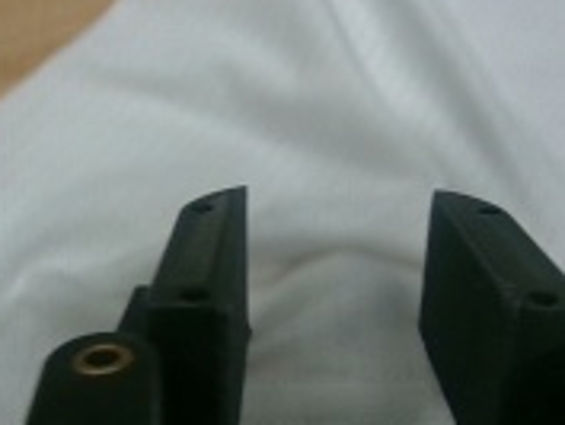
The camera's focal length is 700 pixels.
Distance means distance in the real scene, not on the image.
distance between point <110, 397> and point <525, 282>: 0.046 meters
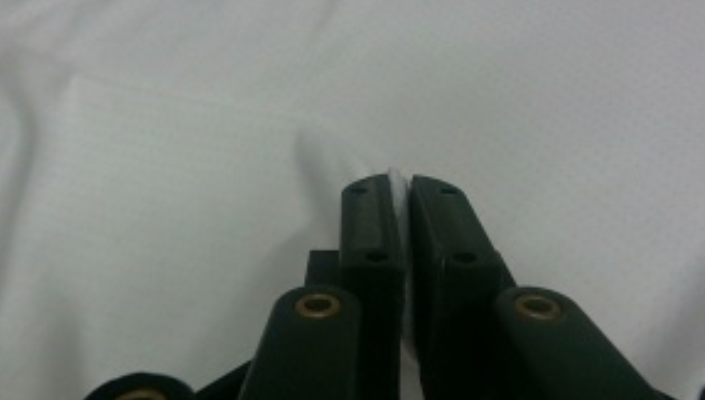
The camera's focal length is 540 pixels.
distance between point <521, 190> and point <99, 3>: 0.136 meters
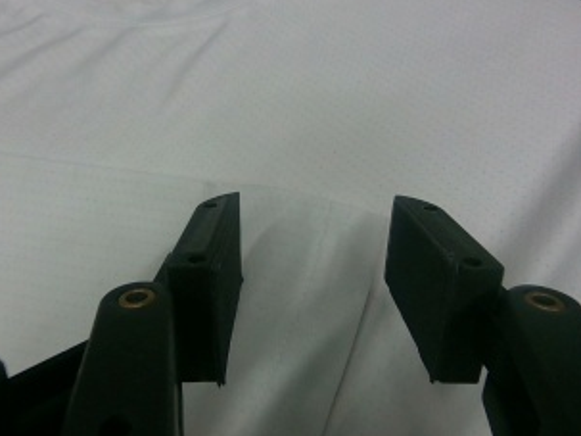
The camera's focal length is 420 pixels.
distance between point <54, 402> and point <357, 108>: 0.121 meters
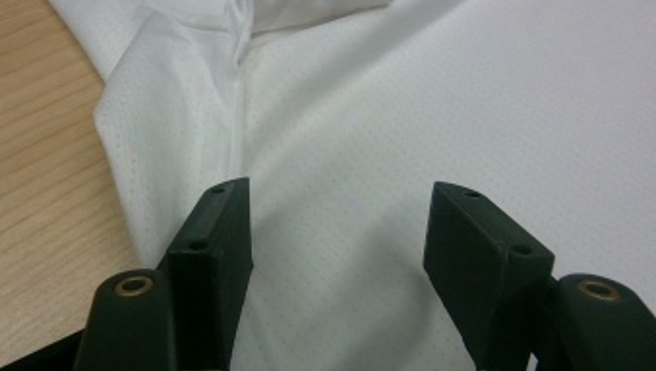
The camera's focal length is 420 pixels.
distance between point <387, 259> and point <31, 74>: 0.124 meters
